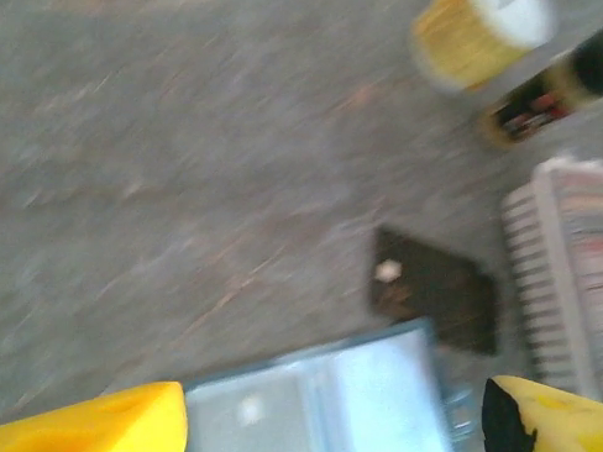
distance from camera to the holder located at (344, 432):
9 in
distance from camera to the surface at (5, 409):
8 in
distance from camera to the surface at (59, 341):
8 in
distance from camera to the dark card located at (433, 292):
12 in
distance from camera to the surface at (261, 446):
9 in
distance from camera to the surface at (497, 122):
14 in
